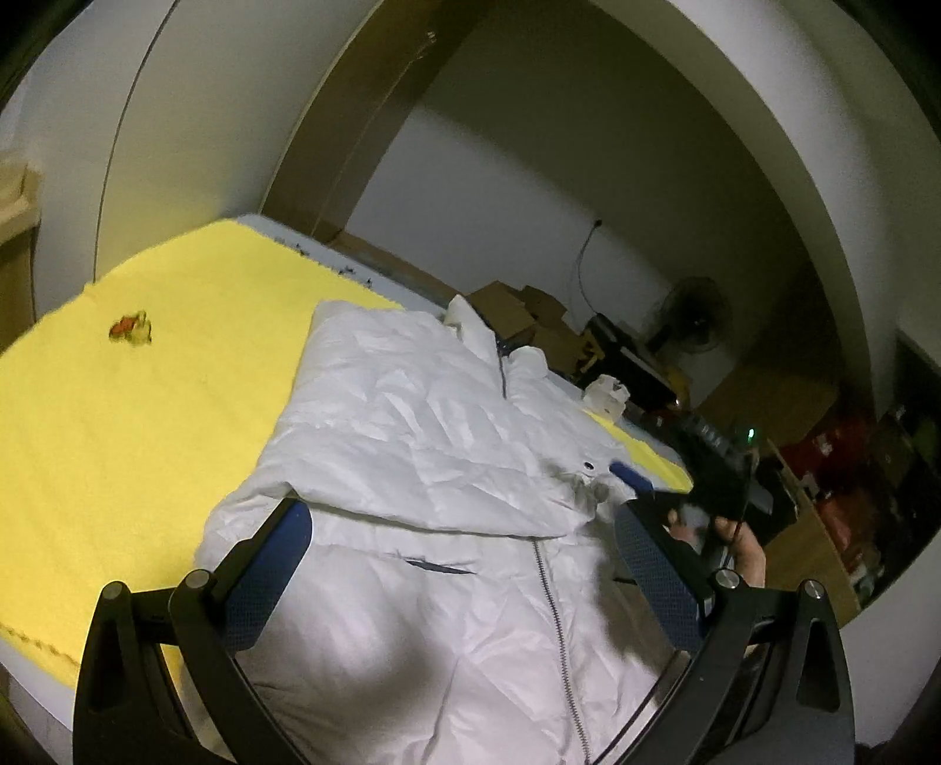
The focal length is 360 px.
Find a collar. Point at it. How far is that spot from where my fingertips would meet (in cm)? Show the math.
Where the fingertips would meet: at (462, 490), depth ≈ 13.1 cm
Collar: at (477, 330), depth ≈ 61.2 cm
Forward = object depth - fingertip depth = 61.2 - 13.1 = 48.1 cm
Right of the fingertips ≈ 2.5 cm
Down from the fingertips ≈ -14.6 cm
Straight-line distance = √(forward² + right² + down²) = √(48.1² + 2.5² + (-14.6)²) = 50.3 cm
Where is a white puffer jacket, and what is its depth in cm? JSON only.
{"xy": [412, 448], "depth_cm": 32.9}
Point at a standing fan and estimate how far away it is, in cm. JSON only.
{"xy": [694, 315], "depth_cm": 164.8}
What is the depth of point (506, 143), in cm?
149.5
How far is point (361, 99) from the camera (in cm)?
76.6
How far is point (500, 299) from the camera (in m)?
1.560
